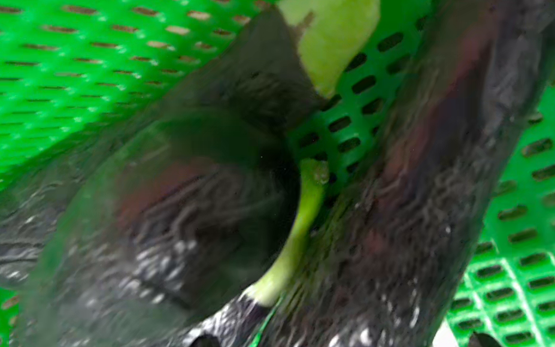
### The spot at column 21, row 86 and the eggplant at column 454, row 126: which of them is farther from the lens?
The spot at column 21, row 86

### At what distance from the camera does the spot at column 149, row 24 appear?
0.097m

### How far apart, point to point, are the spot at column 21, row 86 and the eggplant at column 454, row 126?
0.101m

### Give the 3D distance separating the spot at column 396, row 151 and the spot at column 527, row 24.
0.034m

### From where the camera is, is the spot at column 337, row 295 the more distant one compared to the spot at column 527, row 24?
Yes

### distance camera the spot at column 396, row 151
0.083m

